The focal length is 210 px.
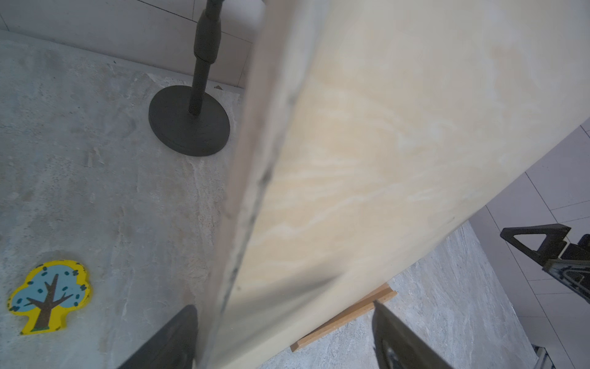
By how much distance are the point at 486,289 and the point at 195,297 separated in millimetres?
761

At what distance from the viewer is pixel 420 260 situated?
1.559 ft

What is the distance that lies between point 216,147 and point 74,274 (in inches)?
8.11

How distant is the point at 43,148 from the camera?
8.73 inches

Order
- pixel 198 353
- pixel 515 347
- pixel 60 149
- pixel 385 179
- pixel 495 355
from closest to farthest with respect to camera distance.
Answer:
1. pixel 385 179
2. pixel 198 353
3. pixel 60 149
4. pixel 495 355
5. pixel 515 347

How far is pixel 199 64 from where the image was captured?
23.7 centimetres

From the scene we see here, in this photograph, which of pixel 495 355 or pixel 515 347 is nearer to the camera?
pixel 495 355

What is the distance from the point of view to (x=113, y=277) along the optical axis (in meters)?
0.209

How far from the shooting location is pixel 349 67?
0.037 m

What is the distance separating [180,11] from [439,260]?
0.699m

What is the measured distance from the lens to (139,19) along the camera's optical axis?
0.290 m

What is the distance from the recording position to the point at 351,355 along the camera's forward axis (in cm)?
30.3

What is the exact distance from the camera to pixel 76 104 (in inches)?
9.98

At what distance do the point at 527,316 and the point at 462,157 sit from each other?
91.7 cm

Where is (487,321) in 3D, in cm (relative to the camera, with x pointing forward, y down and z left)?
(51.5, 29.9, -50.6)

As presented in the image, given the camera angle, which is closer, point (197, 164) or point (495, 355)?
point (197, 164)

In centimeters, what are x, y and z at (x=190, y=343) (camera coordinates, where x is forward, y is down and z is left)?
(8.4, 5.7, 3.9)

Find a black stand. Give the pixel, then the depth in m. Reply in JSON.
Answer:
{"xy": [188, 121], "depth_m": 0.302}
